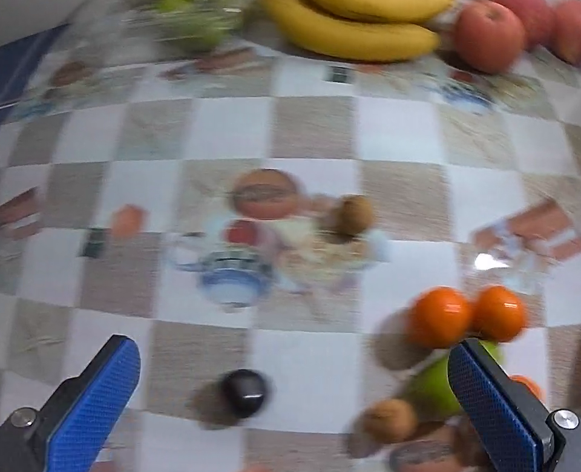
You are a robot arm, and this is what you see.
### Can you tell how far point x=66, y=119 is from the camera in cm?
30.6

### What depth would a depth sensor at the camera report for point x=26, y=219 in cm?
26.7

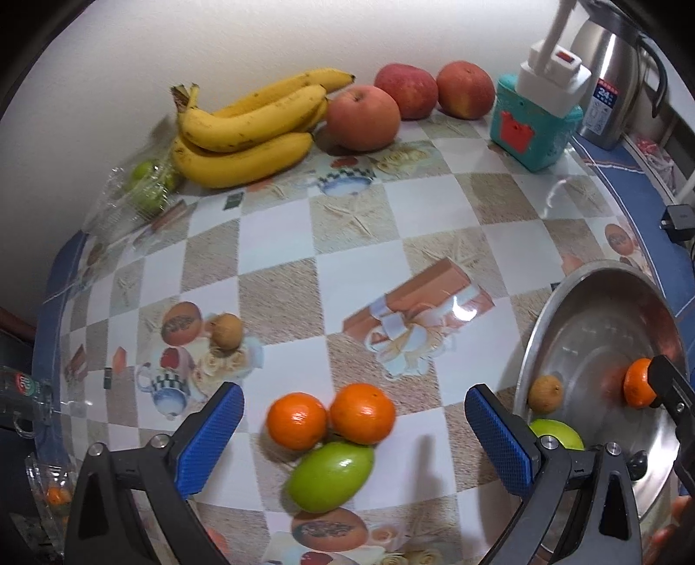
### Can you tell how far point x=517, y=116 is from the camera in cm?
17.0

### What depth would a depth sensor at the camera report for point x=482, y=189 in cm?
20.3

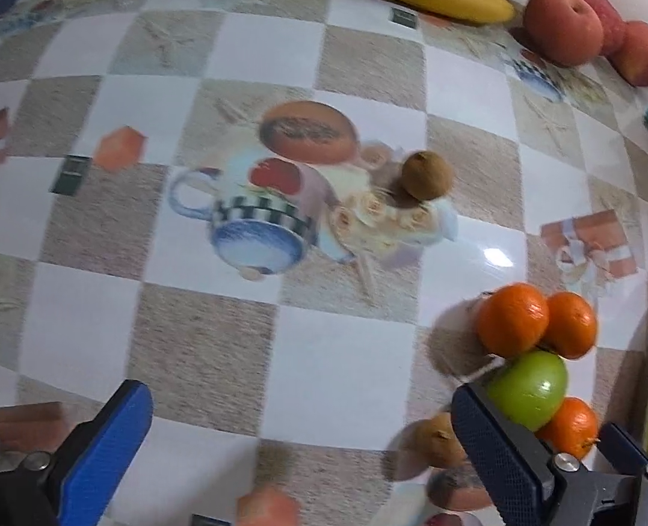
### Can you tell how far point x=236, y=505 is from the camera in cm?
14.0

### What depth would a depth sensor at the camera report for point x=599, y=336 in cm?
18.7

